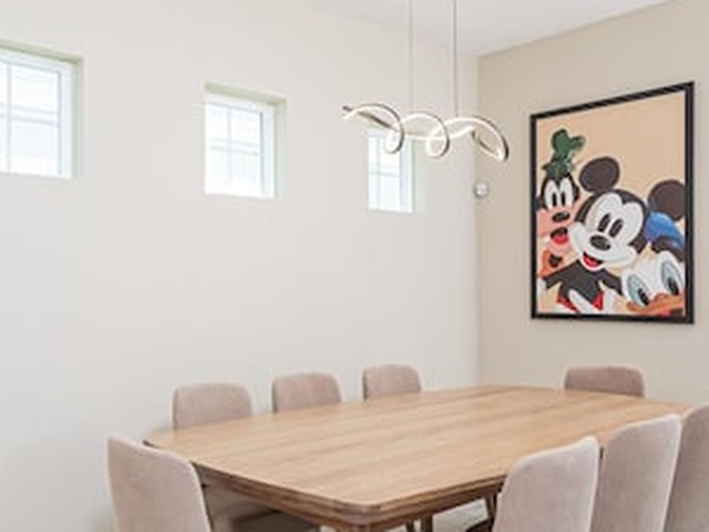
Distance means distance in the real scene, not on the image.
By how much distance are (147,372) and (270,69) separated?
5.95ft

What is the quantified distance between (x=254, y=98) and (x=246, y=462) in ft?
8.22

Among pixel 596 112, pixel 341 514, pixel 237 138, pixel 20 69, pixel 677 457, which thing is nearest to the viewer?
pixel 341 514

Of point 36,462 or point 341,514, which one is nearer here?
point 341,514

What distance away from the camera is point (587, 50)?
503cm

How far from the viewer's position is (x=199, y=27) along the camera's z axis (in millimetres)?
3693

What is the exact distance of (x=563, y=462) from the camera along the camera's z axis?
183cm

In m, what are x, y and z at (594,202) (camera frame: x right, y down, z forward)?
(1.47, -0.39, 4.94)

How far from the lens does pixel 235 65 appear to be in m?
3.86

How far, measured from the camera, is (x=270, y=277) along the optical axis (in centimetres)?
398

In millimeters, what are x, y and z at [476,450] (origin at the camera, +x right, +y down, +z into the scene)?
(365, 579, 2341)

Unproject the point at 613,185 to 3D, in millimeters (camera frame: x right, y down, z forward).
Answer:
(1554, -486, 4871)

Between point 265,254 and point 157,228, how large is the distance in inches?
28.5

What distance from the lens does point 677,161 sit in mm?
4629

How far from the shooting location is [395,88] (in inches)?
191

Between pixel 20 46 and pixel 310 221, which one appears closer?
pixel 20 46

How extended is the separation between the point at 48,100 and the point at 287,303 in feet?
5.46

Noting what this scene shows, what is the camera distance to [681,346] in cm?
462

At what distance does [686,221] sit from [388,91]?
6.20ft

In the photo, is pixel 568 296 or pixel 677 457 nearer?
pixel 677 457

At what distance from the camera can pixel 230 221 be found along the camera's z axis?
12.4ft

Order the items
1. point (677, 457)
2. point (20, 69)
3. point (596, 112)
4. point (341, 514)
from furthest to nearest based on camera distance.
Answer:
point (596, 112), point (20, 69), point (677, 457), point (341, 514)

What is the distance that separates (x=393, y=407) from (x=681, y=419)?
1077 mm
